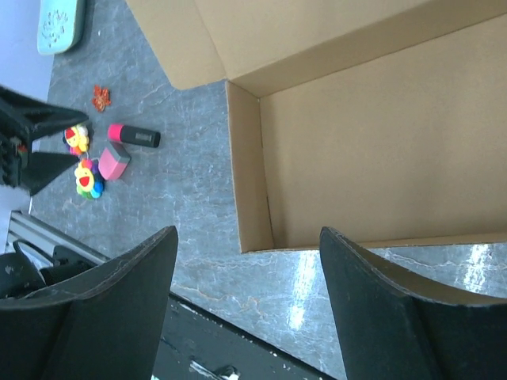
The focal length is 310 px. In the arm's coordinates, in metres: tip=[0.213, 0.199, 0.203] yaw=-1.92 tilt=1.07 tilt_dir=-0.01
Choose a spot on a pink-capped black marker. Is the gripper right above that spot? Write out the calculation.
Pink-capped black marker: pixel (125, 134)
Where the gripper would land: (348, 227)
Offset right in the image ≈ -0.324 m
Offset up in the image ≈ 0.144 m
Image right, in the arm's axes = (cos(yaw), sin(yaw)) = (cos(-1.92), sin(-1.92)) = (-0.342, -0.940)
Image up, in the arm's axes = (-sin(yaw), cos(yaw)) = (0.940, -0.342)
Move = offset right * image right + offset up * image up = -0.324 * (-0.342, -0.940) + 0.144 * (0.940, -0.342) = (0.246, 0.255) m
Goal = tip + move = (0.213, 0.199) + (0.246, 0.255) = (0.459, 0.454) m
Distance to move = sqrt(0.246^2 + 0.255^2) = 0.354 m
Lined up (within 0.02 m)? 0.354 >= 0.02, so no
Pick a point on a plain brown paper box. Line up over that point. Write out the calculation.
Plain brown paper box: pixel (368, 103)
Where the gripper would land: (348, 227)
Offset right in the image ≈ 0.027 m
Offset up in the image ≈ 0.123 m
Image right, in the arm's axes = (cos(yaw), sin(yaw)) = (cos(-1.92), sin(-1.92)) = (-0.342, -0.940)
Image up, in the arm's axes = (-sin(yaw), cos(yaw)) = (0.940, -0.342)
Move = offset right * image right + offset up * image up = 0.027 * (-0.342, -0.940) + 0.123 * (0.940, -0.342) = (0.106, -0.067) m
Goal = tip + move = (0.213, 0.199) + (0.106, -0.067) = (0.319, 0.132) m
Distance to move = sqrt(0.106^2 + (-0.067)^2) = 0.125 m
Lined up before moving (within 0.02 m)? 0.125 >= 0.02, so no
